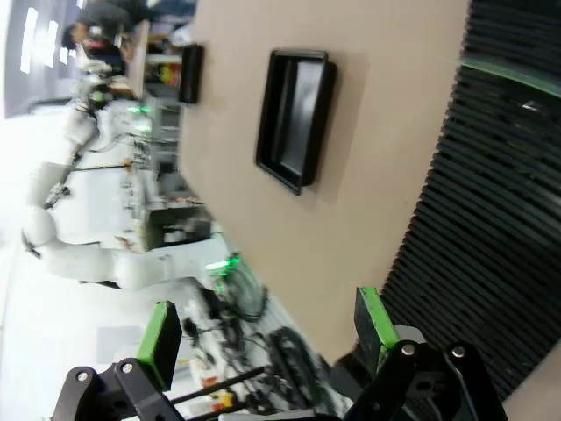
### Depth-wise, which is further back, the spot at pixel (442, 133) or the spot at pixel (147, 162)?
The spot at pixel (147, 162)

### What depth does the camera see the spot at pixel (263, 67) at?
0.52 m

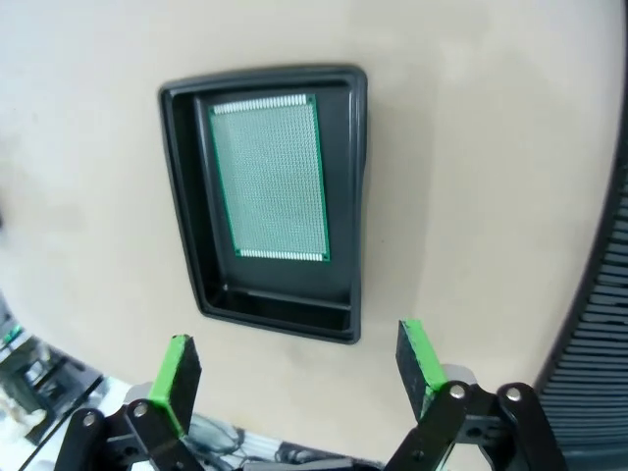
### Depth-wise, which is further back, the spot at pixel (216, 99) or the spot at pixel (119, 138)?
The spot at pixel (119, 138)

### What depth does the camera see the spot at pixel (401, 164) at?
0.22 m

